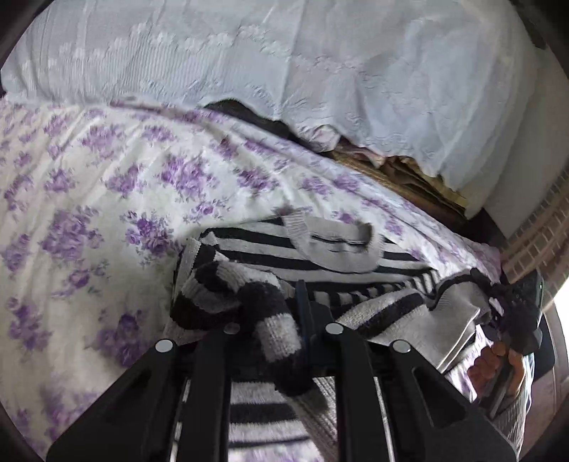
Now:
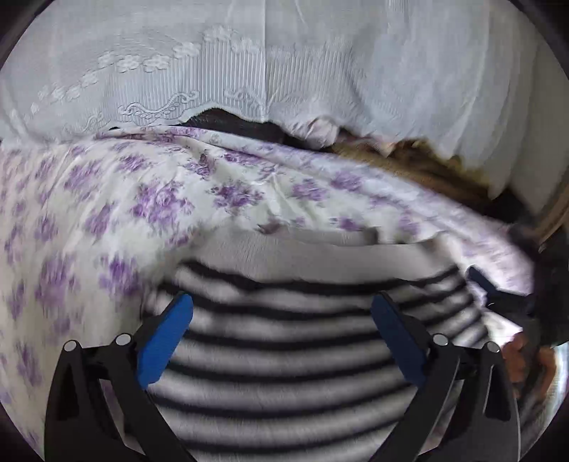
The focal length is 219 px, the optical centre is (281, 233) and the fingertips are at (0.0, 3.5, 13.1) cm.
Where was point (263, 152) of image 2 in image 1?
[279, 147]
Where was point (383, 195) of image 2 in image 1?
[376, 199]
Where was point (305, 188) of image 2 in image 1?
[313, 183]
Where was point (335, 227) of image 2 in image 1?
[336, 219]
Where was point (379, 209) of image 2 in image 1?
[371, 210]
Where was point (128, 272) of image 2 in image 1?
[156, 229]
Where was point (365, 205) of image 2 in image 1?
[360, 205]
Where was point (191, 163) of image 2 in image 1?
[214, 144]
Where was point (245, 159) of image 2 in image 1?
[262, 149]
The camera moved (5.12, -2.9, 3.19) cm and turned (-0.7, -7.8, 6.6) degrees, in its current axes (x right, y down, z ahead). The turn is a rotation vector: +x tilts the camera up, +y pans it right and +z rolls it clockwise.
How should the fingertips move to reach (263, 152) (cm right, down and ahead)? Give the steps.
In image 1: (279, 147)
Lens distortion: small
Corrected for the turn = (279, 147) rotated by (0.7, 7.8, -6.6) degrees = (299, 143)
Parallax in x = 299 - 263 = 36 px
Pixels from centre = 299 - 281 = 18 px
Depth = (focal length * move right - pixels from centre * move ahead) / parallax = (219 * 5.12 - 18 * 3.19) / 36 = (1121.28 - 57.42) / 36 = 1063.86 / 36 = 29.6 cm
Right of the camera ≈ -2.5 cm
Down from the camera ≈ -11.5 cm
From the fingertips = (right, down, depth) - fingertips = (-2.5, -11.5, 29.6) - (0.0, 3.5, 13.1) = (-2.5, -15.0, 16.5) cm
Between the fingers? no
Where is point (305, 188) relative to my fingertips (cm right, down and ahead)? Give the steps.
In image 1: (313, 183)
Lens distortion: small
Corrected for the turn = (313, 183) rotated by (0.7, 7.8, -6.6) degrees = (338, 174)
Parallax in x = 338 - 305 = 33 px
Pixels from centre = 338 - 281 = 57 px
Depth = (focal length * move right - pixels from centre * move ahead) / parallax = (219 * 5.12 - 57 * 3.19) / 33 = (1121.28 - 181.83) / 33 = 939.45 / 33 = 28.5 cm
Right of the camera ≈ 3.2 cm
Down from the camera ≈ -6.0 cm
From the fingertips = (right, down, depth) - fingertips = (3.2, -6.0, 28.5) - (0.0, 3.5, 13.1) = (3.2, -9.5, 15.4) cm
Between the fingers? no
